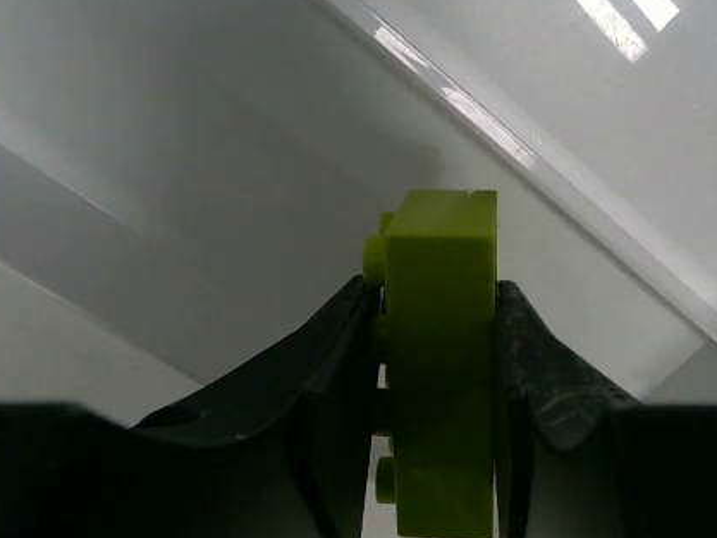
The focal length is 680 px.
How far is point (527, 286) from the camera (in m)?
0.184
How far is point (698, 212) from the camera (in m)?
0.181
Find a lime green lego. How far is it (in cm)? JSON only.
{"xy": [432, 253], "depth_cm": 12.0}
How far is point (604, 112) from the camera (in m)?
0.166
